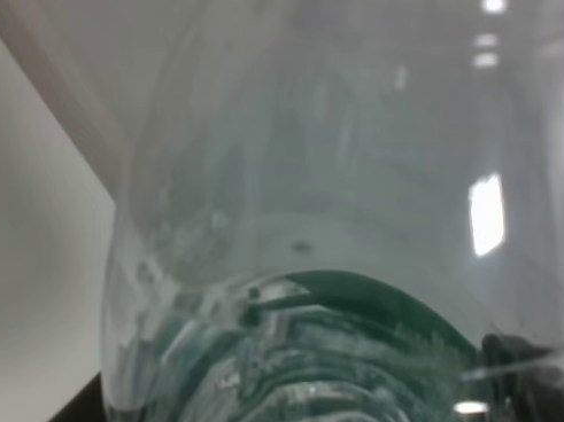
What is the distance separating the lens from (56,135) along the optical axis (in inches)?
10.25

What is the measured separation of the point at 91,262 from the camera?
0.258 metres

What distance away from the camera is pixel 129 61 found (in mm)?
298

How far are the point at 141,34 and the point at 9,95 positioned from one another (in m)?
0.074

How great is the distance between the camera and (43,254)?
0.244 metres

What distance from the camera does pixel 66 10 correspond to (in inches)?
11.08

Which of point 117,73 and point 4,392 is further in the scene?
point 117,73

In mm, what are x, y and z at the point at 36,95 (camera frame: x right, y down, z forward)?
(-90, -42, 259)

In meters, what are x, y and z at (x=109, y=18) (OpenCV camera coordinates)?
(-0.071, -0.080, 0.294)

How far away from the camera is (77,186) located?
0.261m

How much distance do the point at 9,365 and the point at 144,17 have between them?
0.520ft

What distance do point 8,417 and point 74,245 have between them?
6.3 cm

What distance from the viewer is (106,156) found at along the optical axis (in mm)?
277

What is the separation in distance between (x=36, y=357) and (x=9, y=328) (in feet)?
0.043

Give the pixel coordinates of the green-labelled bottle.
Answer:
[360,299]

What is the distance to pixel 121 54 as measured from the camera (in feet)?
0.968
